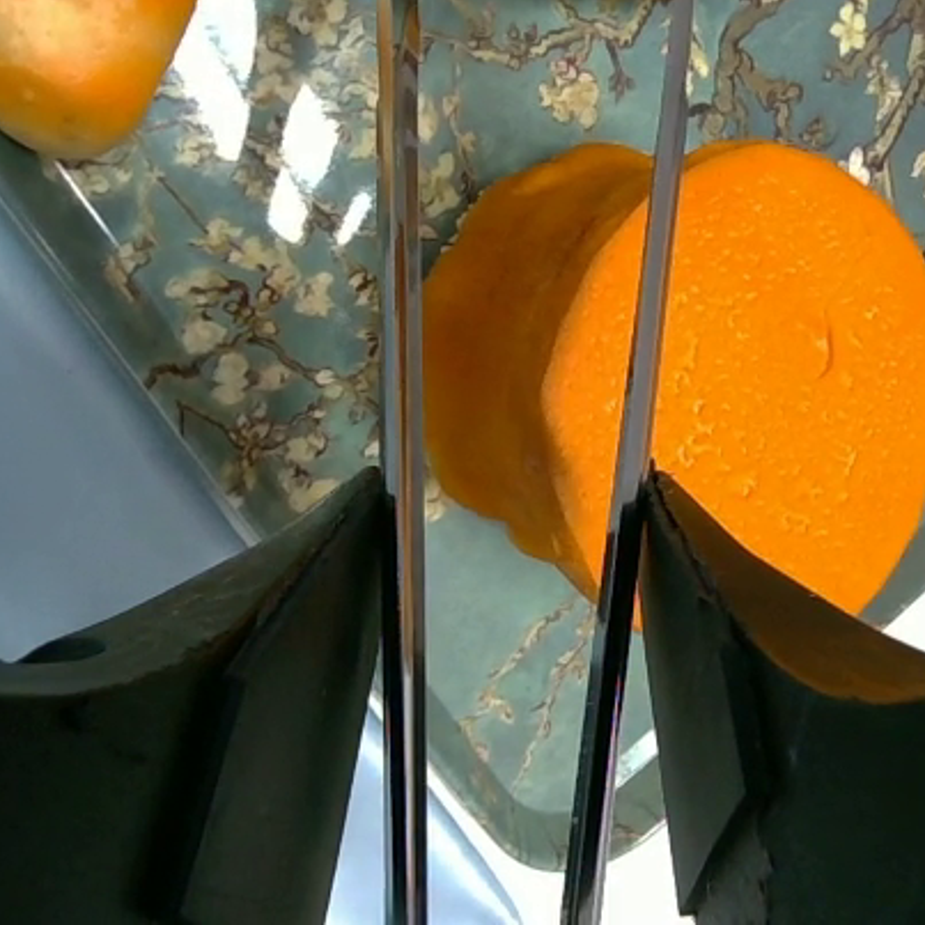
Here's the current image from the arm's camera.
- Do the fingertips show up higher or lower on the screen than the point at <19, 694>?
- higher
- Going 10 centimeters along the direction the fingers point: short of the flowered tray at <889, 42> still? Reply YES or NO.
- YES
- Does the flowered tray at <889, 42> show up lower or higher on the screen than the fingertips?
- higher
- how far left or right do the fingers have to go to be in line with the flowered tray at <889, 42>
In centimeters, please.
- right 11.5 centimeters
